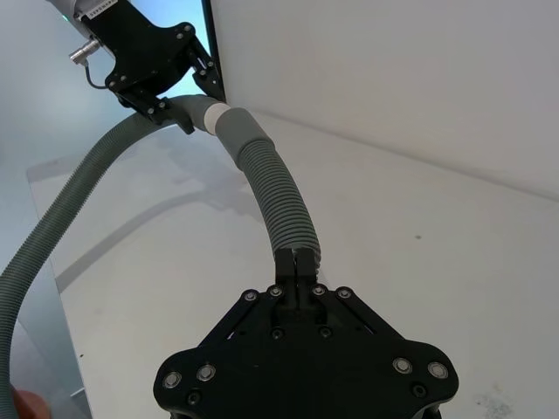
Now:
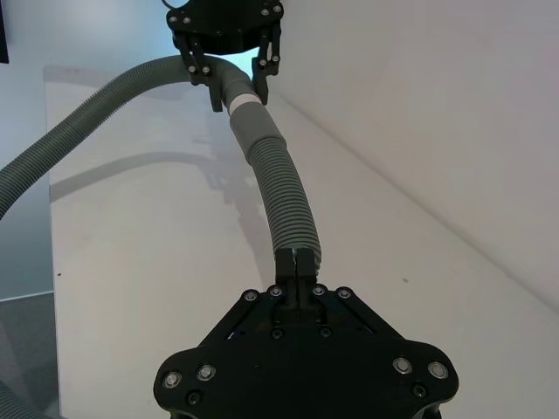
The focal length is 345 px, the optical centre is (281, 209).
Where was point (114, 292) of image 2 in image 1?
[137, 354]
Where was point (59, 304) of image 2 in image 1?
[89, 383]
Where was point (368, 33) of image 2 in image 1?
[298, 21]
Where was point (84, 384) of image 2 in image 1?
out of view
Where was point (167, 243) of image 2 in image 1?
[175, 290]
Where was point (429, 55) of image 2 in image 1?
[360, 18]
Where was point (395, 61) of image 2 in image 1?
[332, 37]
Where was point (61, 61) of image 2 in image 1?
[41, 159]
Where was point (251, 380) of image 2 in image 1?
on the gripper
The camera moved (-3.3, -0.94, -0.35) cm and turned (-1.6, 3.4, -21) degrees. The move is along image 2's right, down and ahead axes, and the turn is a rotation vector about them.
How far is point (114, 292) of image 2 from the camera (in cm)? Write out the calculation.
Same point in image 1: (137, 354)
Lens distortion: small
Corrected for the turn = (137, 354) rotated by (1.6, -3.4, 21) degrees = (72, 281)
Disparity in x = 72 - 114 = -42 px
Pixels from centre = 72 - 281 = -209 px
Depth = (focal length × move right - pixels from centre × move ahead) / disparity = (345 × (-3.3) - (-209) × (-0.35)) / (-42) = (-1138.5 - 73.15) / (-42) = -1211.65 / (-42) = 28.8 cm
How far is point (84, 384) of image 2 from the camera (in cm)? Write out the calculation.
Same point in image 1: out of view, so can't triangulate
Depth ≈ 21.5 cm
